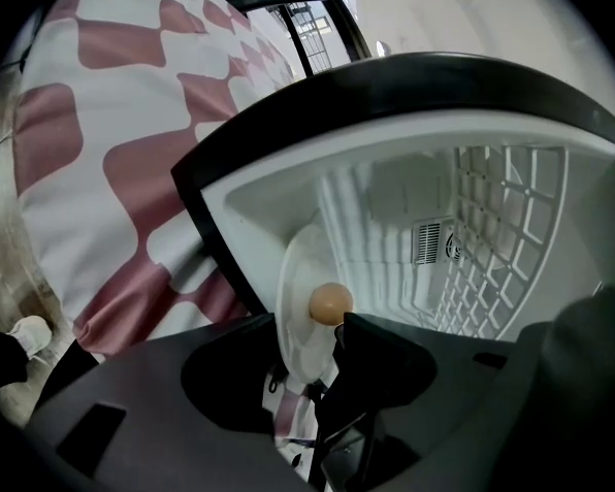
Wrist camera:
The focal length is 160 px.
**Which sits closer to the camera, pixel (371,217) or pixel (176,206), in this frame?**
pixel (176,206)

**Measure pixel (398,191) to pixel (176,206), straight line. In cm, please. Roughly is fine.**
27

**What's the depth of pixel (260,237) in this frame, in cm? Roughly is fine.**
10

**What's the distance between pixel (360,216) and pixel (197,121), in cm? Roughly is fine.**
25

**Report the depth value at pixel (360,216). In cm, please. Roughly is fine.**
25

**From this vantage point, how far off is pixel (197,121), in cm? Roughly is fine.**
10

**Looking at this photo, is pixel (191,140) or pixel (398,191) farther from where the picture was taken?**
pixel (398,191)

